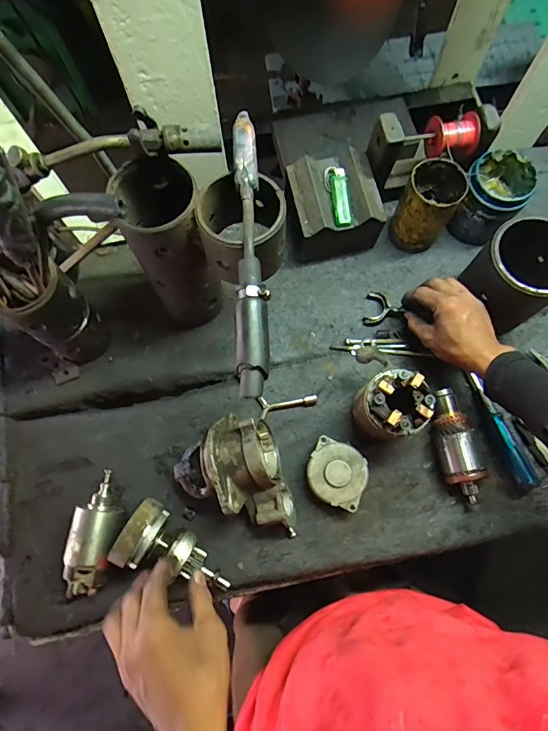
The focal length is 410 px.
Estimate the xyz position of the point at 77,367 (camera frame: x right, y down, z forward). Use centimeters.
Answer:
(-28.4, 0.3, 59.6)

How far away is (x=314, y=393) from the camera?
590 mm

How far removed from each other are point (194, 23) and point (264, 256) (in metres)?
0.355

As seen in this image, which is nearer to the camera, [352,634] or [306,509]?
[352,634]

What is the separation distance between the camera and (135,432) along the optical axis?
0.576 metres

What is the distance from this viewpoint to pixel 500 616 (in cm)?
135.1

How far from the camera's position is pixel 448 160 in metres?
0.561

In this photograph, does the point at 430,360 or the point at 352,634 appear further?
the point at 430,360

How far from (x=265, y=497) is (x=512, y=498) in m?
0.334

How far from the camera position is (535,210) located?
0.695 meters

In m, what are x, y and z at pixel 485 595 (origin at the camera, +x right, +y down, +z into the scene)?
(0.706, 0.769, 1.355)

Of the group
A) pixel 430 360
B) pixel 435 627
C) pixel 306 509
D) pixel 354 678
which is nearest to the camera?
pixel 354 678

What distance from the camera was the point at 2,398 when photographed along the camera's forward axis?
22.90 inches

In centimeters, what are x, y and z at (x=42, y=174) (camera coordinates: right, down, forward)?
(-23.9, -19.7, 43.1)

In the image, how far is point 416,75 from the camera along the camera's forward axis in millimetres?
1289

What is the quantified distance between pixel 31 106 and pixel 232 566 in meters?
1.889

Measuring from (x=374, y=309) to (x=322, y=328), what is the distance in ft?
0.274

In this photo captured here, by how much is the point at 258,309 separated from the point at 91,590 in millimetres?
406

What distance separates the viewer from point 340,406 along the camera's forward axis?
0.589 meters

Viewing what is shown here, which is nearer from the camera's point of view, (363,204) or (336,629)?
(336,629)

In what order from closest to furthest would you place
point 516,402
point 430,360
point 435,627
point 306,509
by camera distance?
point 435,627, point 516,402, point 306,509, point 430,360

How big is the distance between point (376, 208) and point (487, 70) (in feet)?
3.923

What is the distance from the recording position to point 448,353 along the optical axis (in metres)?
0.519
